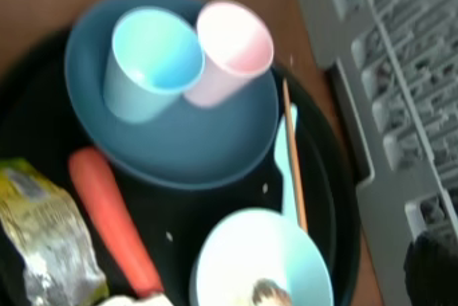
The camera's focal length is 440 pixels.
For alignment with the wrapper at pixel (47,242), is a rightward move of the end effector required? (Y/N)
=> N
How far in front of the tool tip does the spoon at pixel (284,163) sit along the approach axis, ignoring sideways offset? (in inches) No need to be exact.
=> 12 in
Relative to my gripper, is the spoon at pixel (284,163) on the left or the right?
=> Right
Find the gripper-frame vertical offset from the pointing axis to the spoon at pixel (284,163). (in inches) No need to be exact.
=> 7 in down
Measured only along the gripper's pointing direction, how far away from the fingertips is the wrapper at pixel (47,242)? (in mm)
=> 147 mm
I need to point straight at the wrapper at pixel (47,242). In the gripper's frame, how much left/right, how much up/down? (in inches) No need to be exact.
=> 4 in to the left, 5 in down
